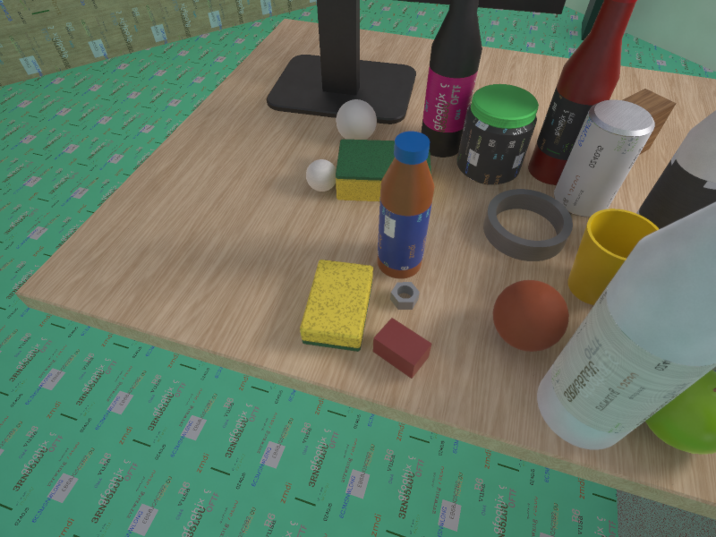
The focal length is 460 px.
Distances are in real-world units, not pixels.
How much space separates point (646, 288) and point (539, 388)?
184 millimetres

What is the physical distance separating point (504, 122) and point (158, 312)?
43.2 centimetres

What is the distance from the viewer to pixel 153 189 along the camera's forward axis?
593 millimetres

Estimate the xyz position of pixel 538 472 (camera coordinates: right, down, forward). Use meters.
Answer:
(0.493, 0.557, 1.250)

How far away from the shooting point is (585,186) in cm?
52.5

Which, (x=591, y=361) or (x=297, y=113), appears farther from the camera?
(x=297, y=113)

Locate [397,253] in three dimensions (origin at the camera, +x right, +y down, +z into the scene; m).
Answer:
(0.041, -0.015, 0.468)

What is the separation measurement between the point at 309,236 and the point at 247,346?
155mm

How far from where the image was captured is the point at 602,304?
30.3 cm

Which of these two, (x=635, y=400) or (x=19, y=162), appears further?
(x=19, y=162)

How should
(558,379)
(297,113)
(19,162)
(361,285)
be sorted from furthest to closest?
(19,162) → (297,113) → (361,285) → (558,379)

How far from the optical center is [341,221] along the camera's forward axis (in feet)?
1.821

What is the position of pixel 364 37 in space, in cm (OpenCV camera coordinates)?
(1.3, -43.9, 86.7)

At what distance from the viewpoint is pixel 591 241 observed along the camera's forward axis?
42.6cm

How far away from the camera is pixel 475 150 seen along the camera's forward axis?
0.564m

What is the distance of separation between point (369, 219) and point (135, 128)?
84.66 inches

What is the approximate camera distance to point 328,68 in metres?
0.693

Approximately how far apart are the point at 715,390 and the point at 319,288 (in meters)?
0.337

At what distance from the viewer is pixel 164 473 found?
49.20 inches

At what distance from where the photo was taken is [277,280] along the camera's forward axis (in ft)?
1.633

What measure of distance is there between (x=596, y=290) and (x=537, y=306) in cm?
10.1

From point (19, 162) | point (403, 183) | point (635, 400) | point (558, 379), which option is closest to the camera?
point (635, 400)

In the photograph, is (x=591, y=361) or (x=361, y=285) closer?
(x=591, y=361)
